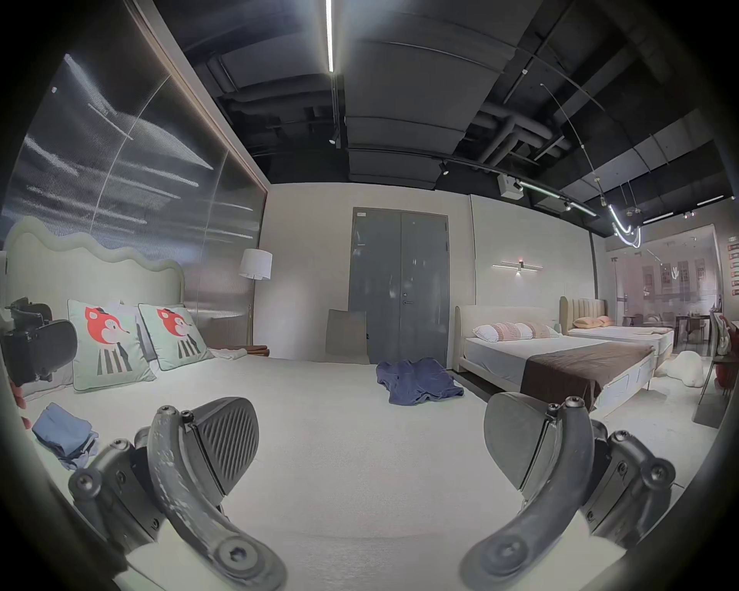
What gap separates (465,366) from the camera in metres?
2.601

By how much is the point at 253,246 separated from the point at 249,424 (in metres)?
3.153

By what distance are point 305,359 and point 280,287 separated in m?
1.062

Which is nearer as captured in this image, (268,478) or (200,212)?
(268,478)

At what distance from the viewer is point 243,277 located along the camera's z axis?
2560 millimetres

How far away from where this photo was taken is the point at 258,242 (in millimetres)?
2927

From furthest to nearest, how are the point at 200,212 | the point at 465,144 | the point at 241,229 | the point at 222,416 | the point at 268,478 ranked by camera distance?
the point at 465,144, the point at 241,229, the point at 200,212, the point at 268,478, the point at 222,416

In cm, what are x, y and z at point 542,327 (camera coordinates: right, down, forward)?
(254.8, 46.0, 254.8)

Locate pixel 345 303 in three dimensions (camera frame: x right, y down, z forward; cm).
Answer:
(-32.6, 10.1, 298.0)

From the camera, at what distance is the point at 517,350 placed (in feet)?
5.845

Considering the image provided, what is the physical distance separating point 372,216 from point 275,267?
1591mm

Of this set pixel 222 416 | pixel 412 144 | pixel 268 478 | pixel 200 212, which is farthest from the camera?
pixel 412 144

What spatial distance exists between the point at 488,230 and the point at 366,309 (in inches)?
92.08

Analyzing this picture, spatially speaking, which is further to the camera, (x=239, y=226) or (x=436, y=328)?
(x=436, y=328)

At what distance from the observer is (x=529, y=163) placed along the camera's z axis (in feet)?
9.755

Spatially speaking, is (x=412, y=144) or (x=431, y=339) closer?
(x=412, y=144)

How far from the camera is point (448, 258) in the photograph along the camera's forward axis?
309.0 cm

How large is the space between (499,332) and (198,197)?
366.4cm

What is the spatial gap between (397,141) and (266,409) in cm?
277.2

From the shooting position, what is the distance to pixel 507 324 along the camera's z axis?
2.580m

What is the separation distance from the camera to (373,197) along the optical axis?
3093mm

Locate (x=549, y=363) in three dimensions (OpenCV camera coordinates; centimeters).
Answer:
(133.0, 50.2, 121.2)

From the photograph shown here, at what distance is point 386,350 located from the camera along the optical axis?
2988 mm
